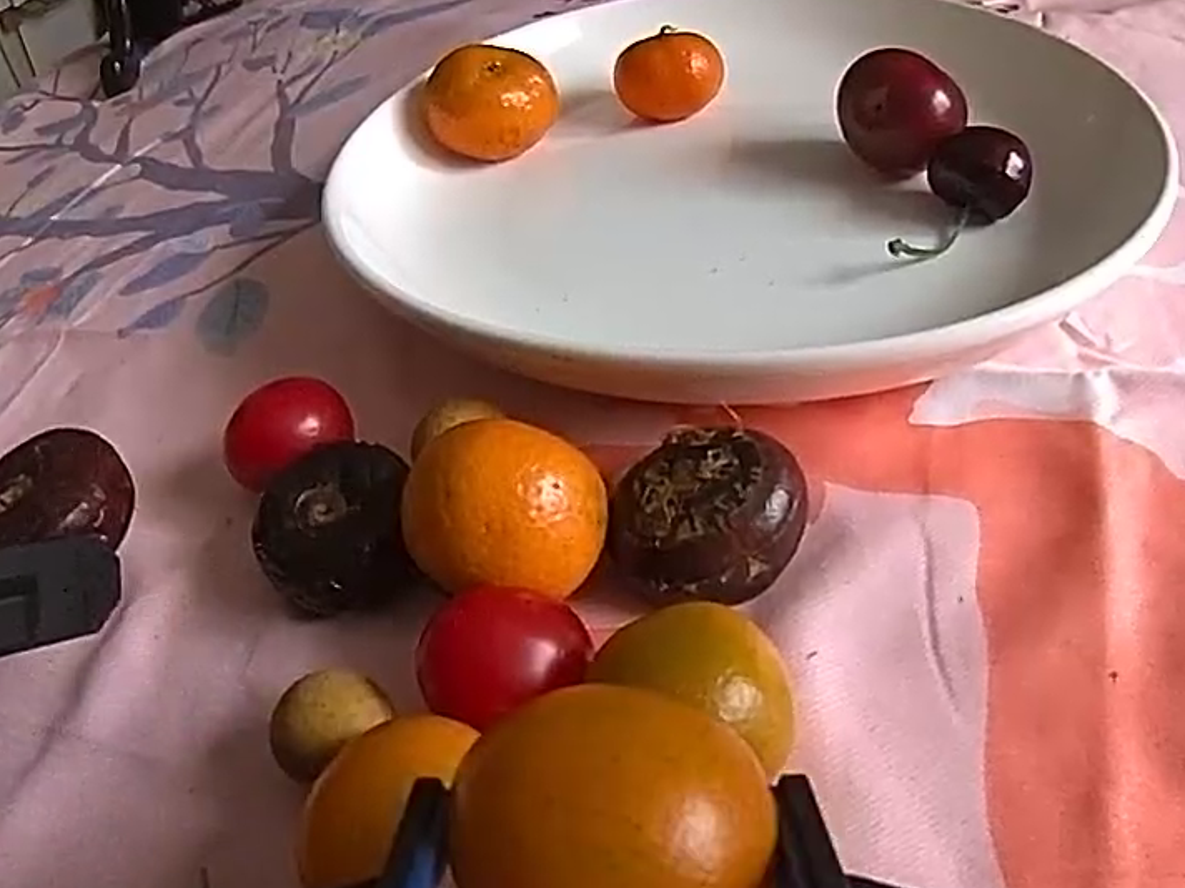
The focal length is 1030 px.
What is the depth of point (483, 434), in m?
0.195
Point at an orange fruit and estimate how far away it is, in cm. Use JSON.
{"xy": [609, 825], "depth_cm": 10.0}
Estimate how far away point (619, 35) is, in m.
0.364
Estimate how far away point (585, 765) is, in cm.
10.3
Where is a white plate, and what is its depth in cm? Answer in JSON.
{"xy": [711, 255], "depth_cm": 28.1}
